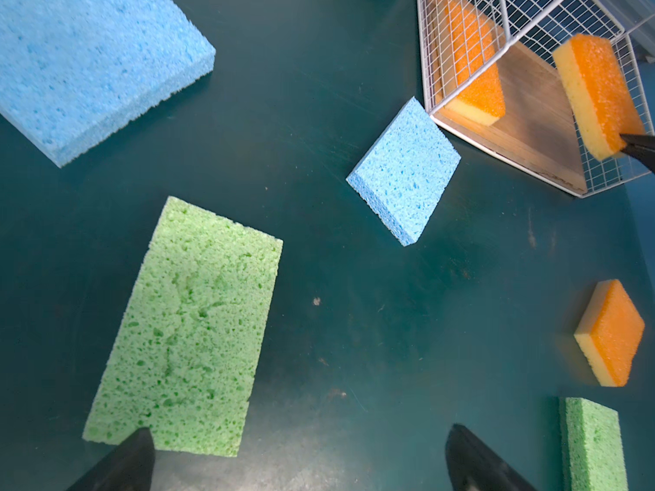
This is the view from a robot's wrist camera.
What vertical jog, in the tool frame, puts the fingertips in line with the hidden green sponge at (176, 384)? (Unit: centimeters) Move the gripper 2.1 centimeters down.
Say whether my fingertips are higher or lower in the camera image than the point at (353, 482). The fingertips are higher in the camera image.
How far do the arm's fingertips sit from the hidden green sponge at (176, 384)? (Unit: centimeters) 7.4 centimeters.
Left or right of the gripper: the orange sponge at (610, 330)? The answer is right.
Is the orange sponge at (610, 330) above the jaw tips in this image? Yep.
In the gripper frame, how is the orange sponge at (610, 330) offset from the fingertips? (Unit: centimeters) You'd move 36.5 centimeters right, 12.5 centimeters down and 20.8 centimeters forward.
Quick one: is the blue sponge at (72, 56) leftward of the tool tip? Yep.
